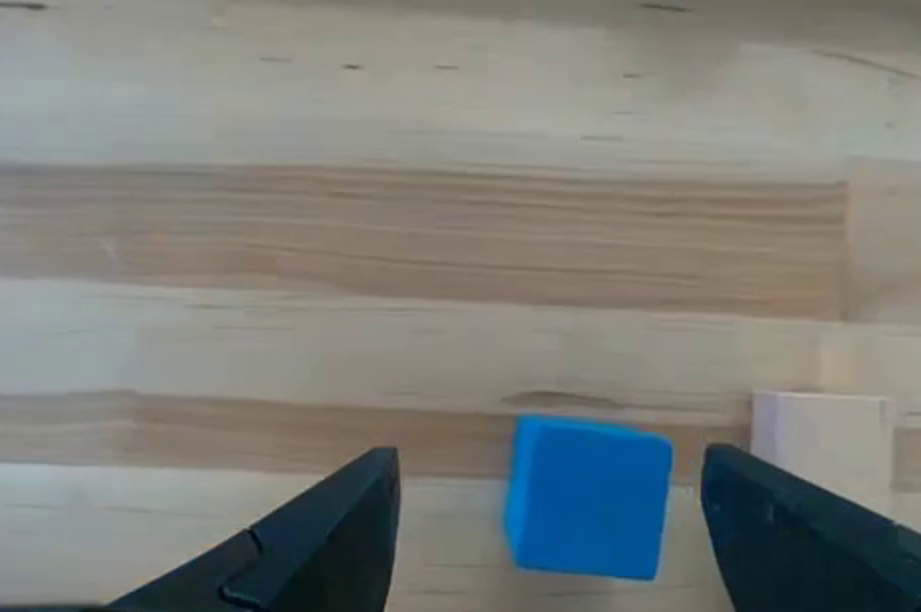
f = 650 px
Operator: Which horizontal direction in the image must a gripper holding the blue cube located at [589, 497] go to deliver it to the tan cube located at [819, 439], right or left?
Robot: right
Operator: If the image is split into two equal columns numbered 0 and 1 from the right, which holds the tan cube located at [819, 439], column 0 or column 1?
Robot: column 0
